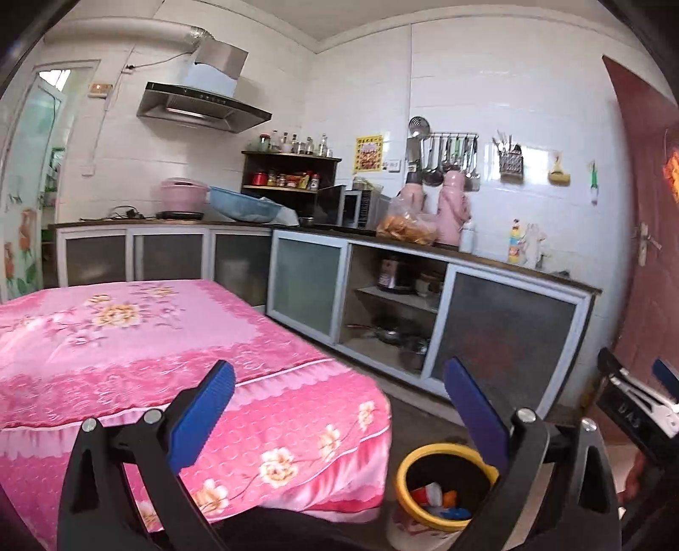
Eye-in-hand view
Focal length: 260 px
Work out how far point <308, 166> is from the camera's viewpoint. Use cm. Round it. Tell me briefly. Somewhere near 208cm.
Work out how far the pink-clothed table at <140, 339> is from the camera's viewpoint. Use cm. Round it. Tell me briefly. Somewhere near 37cm.
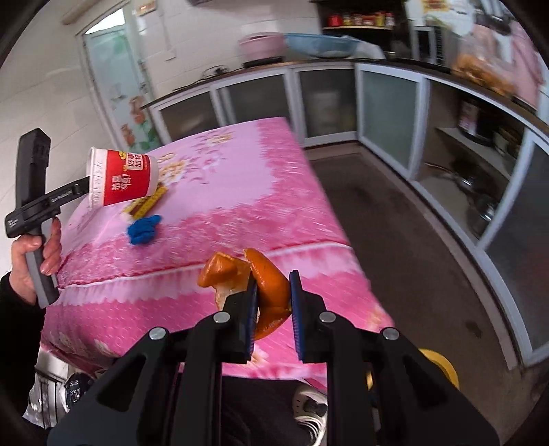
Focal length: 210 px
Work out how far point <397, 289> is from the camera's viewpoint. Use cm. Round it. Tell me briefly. Somewhere near 71cm.
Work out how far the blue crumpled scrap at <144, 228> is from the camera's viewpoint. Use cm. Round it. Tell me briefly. Somewhere near 33cm.
